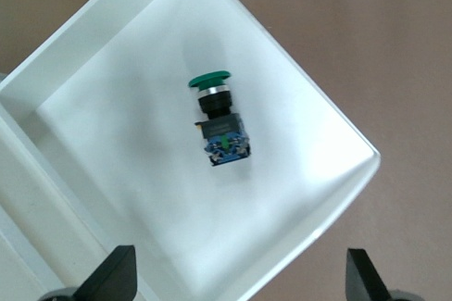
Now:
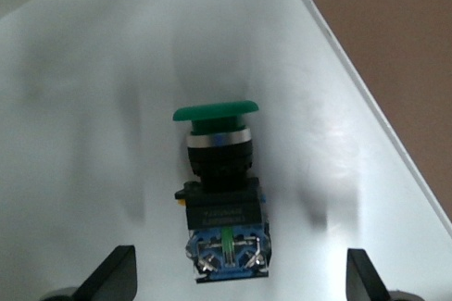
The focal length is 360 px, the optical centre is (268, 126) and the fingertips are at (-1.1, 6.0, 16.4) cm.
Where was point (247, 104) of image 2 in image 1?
[224, 72]
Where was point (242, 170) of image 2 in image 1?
[226, 105]
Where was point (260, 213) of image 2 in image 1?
[238, 125]
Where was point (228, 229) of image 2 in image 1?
[223, 136]
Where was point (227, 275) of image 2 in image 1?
[227, 159]
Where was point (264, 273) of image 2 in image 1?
[247, 156]
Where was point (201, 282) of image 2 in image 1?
[214, 165]
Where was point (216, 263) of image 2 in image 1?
[220, 155]
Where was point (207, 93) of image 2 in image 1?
[204, 74]
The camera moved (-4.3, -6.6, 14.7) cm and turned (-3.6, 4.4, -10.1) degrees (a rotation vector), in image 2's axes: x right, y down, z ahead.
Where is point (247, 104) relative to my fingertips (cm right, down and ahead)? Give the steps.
Same point in image 1: (224, 72)
Lens distortion: small
With the camera's turn undone = (224, 72) rotated by (3.6, -4.4, 10.1) degrees = (208, 38)
Shift in y = 38 - 104 = -66 px
Pixels from centre = 38 - 126 = -88 px
Depth = (focal length * move down - pixels from centre * move ahead) / shift = (360 * (-6.6) - (-88) * 14.7) / (-66) = (-2376 - (-1293.6)) / (-66) = -1082.4 / (-66) = 16.4 cm
Right of the camera = (x - centre x) * depth / focal length = (247 - 268) * 16.4 / 360 = -1.0 cm
Down from the camera = (y - centre y) * depth / focal length = (104 - 126) * 16.4 / 360 = -1.0 cm
Offset = (right, down, depth) - fingertips = (-1.0, -1.0, 16.4) - (-1.1, 6.0, 16.4) = (0.1, -7.0, 0.0) cm
If I closed now, would that point be between the fingertips? no
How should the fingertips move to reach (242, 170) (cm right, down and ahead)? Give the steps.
Same point in image 1: (226, 105)
Lens distortion: small
With the camera's turn undone = (226, 105) rotated by (3.6, -4.4, 10.1) degrees = (204, 72)
Shift in y = 72 - 170 = -98 px
Pixels from centre = 72 - 126 = -54 px
Depth = (focal length * move down - pixels from centre * move ahead) / shift = (360 * (-6.6) - (-54) * 14.7) / (-98) = (-2376 - (-793.8)) / (-98) = -1582.2 / (-98) = 16.1 cm
Right of the camera = (x - centre x) * depth / focal length = (242 - 268) * 16.1 / 360 = -1.2 cm
Down from the camera = (y - centre y) * depth / focal length = (170 - 126) * 16.1 / 360 = 2.0 cm
Offset = (right, down, depth) - fingertips = (-1.2, 2.0, 16.1) - (-1.1, 6.0, 16.4) = (-0.1, -4.0, -0.3) cm
If I closed now, would that point be between the fingertips? no
